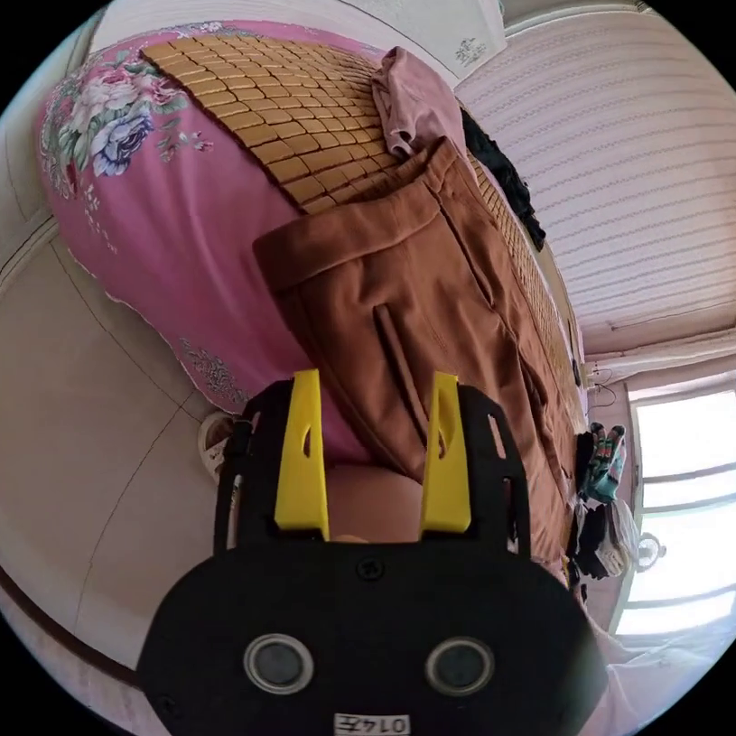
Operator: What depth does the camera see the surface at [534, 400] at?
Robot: 37.4 cm.
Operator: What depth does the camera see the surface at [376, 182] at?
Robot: 23.4 cm.
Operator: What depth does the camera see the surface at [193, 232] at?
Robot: 12.9 cm.
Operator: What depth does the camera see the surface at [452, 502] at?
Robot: 6.4 cm.
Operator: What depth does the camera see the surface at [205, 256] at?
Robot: 13.6 cm.
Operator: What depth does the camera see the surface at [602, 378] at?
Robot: 167.6 cm.
